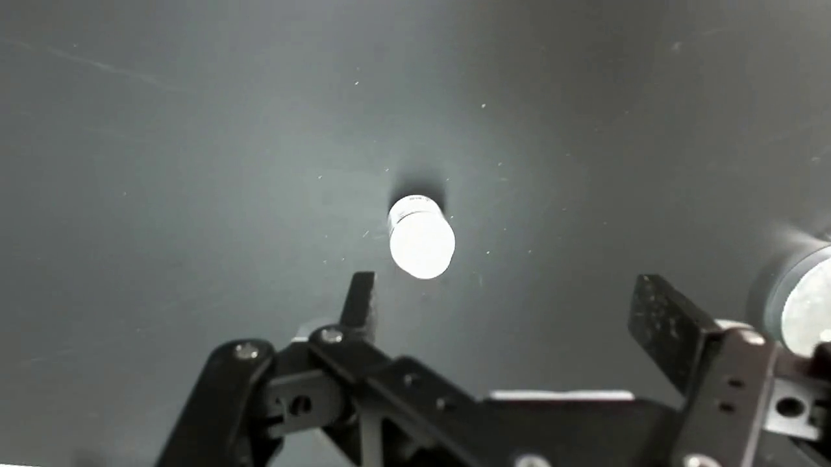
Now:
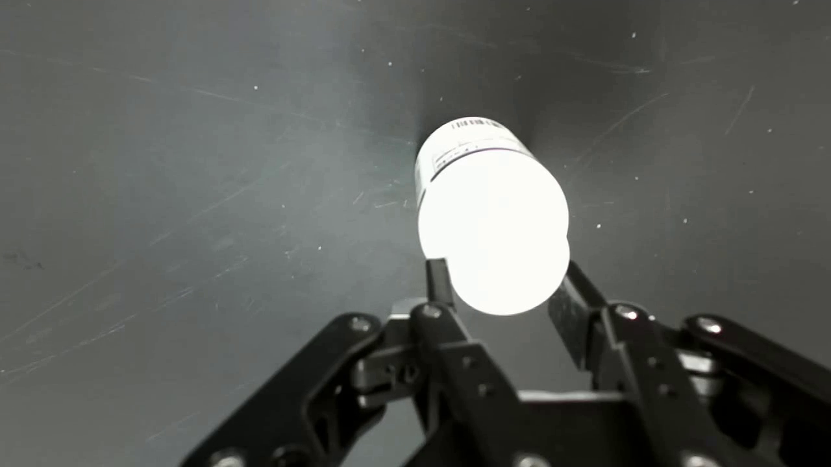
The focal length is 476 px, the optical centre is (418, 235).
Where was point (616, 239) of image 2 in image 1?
[497, 260]
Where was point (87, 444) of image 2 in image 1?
[179, 384]
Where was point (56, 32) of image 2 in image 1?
[224, 147]
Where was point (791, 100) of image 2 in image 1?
[572, 196]
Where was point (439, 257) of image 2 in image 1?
moved
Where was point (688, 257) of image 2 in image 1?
[533, 271]
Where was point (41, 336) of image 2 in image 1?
[169, 309]
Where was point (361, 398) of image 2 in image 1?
on the gripper
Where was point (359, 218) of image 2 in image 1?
[365, 245]
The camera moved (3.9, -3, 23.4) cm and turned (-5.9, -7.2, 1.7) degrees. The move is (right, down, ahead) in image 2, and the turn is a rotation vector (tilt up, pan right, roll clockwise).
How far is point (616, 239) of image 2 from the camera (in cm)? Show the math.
Same point in image 1: (497, 260)
Lens distortion: small
With the camera's turn undone = (497, 260) rotated by (5.9, 7.2, -1.7) degrees = (560, 208)
Parallax in x = 560 - 616 = -56 px
Pixels from centre = 560 - 418 = 142 px
Depth = (focal length * move right - pixels from centre * move ahead) / parallax = (476 * 3.9 - 142 * 23.4) / (-56) = (1856.4 - 3322.8) / (-56) = -1466.4 / (-56) = 26.2 cm
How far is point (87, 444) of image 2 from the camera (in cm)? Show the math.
Same point in image 1: (179, 384)
Lens distortion: small
With the camera's turn undone = (179, 384) rotated by (5.9, 7.2, -1.7) degrees = (258, 331)
Parallax in x = 258 - 87 = 171 px
Pixels from centre = 258 - 418 = -160 px
Depth = (focal length * move right - pixels from centre * move ahead) / parallax = (476 * 3.9 - (-160) * 23.4) / 171 = (1856.4 - (-3744)) / 171 = 5600.4 / 171 = 32.8 cm
